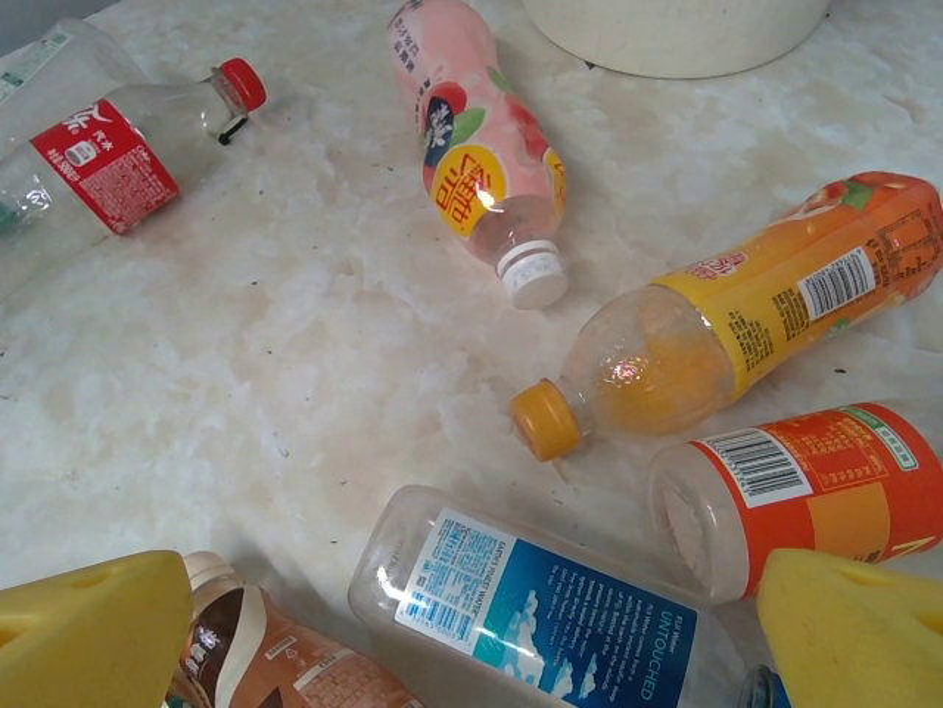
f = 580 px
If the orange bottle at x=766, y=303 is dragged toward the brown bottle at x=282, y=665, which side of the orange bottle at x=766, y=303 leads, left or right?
left
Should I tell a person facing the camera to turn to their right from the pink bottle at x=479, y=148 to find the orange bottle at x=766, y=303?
no
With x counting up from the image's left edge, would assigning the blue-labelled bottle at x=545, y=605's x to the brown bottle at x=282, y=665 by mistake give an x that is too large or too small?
too large
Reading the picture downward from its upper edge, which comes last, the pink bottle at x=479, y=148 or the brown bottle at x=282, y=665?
the brown bottle
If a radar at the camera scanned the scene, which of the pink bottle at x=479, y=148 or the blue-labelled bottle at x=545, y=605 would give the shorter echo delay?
the blue-labelled bottle
